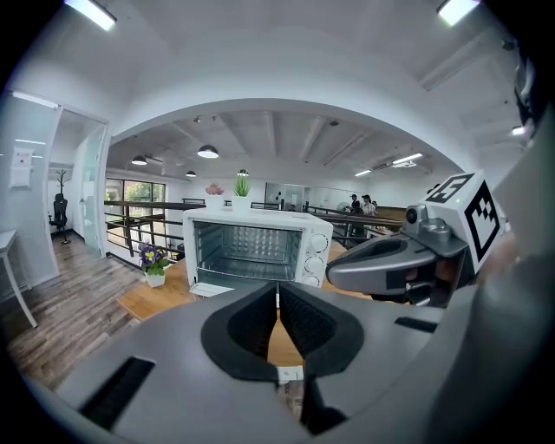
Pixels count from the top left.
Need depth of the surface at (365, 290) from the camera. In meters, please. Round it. 0.1 meters
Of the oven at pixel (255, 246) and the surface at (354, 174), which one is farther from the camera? the surface at (354, 174)
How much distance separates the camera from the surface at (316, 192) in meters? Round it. 5.9 meters
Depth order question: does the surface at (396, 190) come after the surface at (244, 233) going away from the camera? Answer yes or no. yes
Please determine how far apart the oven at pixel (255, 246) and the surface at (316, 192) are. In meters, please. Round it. 5.9 meters
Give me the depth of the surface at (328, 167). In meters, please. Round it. 5.7 meters
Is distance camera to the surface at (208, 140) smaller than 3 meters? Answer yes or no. no
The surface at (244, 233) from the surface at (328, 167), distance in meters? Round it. 6.3 meters
